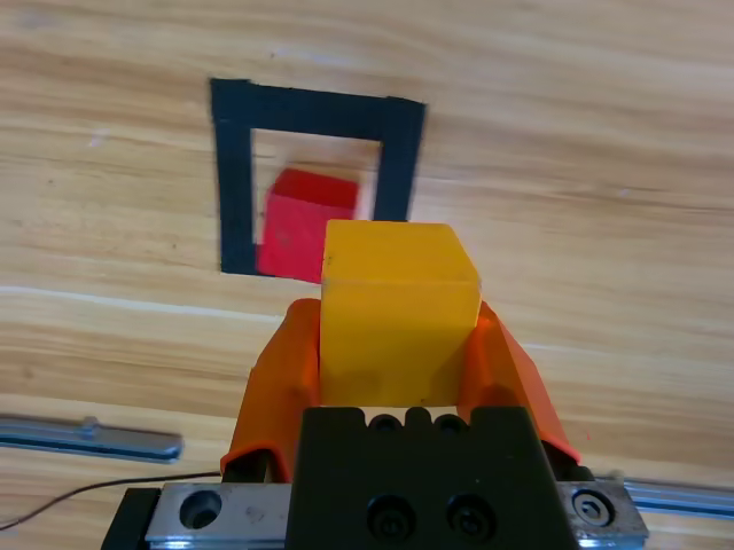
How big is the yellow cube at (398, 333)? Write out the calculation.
Actual span ≈ 5.6 cm
Opposite edges: (397, 405), (402, 222)
Apparent span = √((402 − 397)² + (405 − 222)²) = 183 px
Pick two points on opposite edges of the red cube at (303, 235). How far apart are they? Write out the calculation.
Actual span ≈ 5.3 cm
Opposite edges: (295, 277), (317, 174)
Apparent span = √((317 − 295)² + (277 − 174)²) = 105 px
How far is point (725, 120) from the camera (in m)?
0.208
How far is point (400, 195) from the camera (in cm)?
23.2
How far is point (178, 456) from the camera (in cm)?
32.5
